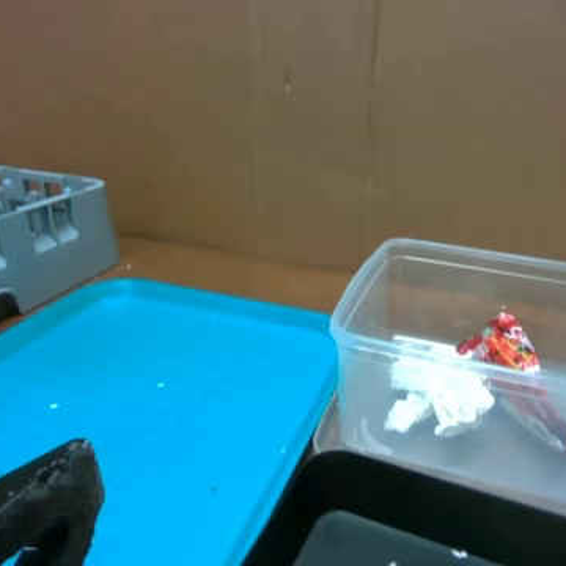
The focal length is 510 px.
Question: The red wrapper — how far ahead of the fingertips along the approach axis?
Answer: 11.5 in.

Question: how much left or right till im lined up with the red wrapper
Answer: Right by 5.0 in.

